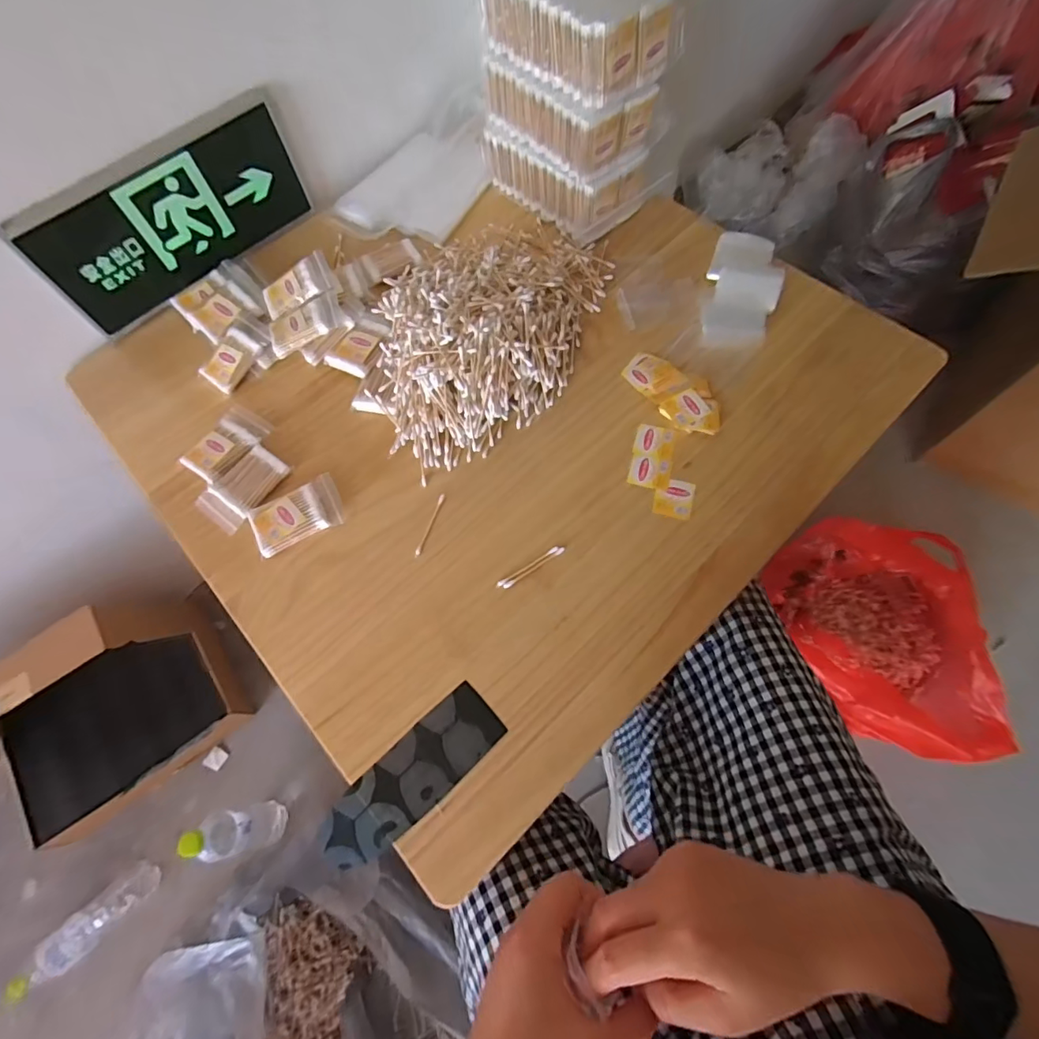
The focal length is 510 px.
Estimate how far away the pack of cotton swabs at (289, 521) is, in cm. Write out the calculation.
Endpoints: (253, 536), (339, 495)
Physical span ≈ 10.1 cm
Span in the image = √((339 − 253)² + (536 − 495)²) = 95 px
Distance = focal length × physical span ÷ span in the image = 510 × 10.1 ÷ 95 = 54.2 cm
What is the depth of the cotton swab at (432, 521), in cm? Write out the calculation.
Endpoints: (444, 493), (415, 558)
Physical span ≈ 7.5 cm
Span in the image = √((444 − 415)² + (558 − 493)²) = 71 px
Distance = focal length × physical span ÷ span in the image = 510 × 7.5 ÷ 71 = 53.9 cm
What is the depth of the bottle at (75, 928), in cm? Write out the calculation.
Endpoints: (3, 1002), (157, 867)
Physical span ≈ 32.4 cm
Span in the image = √((157 − 3)² + (1002 − 867)²) = 205 px
Distance = focal length × physical span ÷ span in the image = 510 × 32.4 ÷ 205 = 80.6 cm
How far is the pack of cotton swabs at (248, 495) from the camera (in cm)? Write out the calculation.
Endpoints: (274, 454), (213, 522)
Physical span ≈ 10.0 cm
Span in the image = √((274 − 213)² + (522 − 454)²) = 91 px
Distance = focal length × physical span ÷ span in the image = 510 × 10.0 ÷ 91 = 56.0 cm
